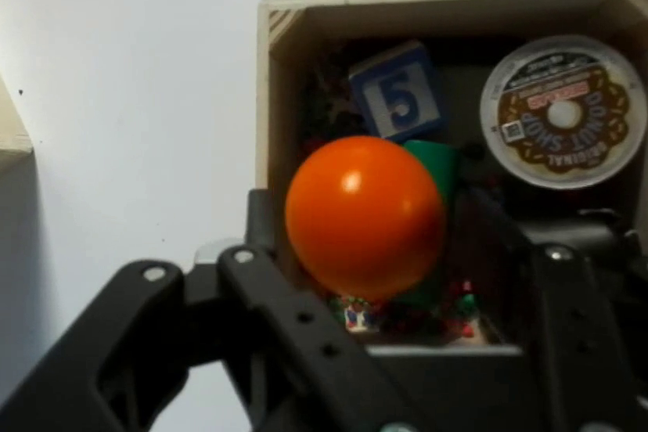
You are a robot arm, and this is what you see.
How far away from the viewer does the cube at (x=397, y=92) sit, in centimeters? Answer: 20.7 centimeters.
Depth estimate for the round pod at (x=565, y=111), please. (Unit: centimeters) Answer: 18.2 centimeters.
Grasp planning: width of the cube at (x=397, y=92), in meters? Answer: 0.029 meters.
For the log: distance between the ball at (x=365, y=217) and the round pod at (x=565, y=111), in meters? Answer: 0.077 meters.
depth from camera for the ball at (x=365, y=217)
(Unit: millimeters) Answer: 162 millimeters.
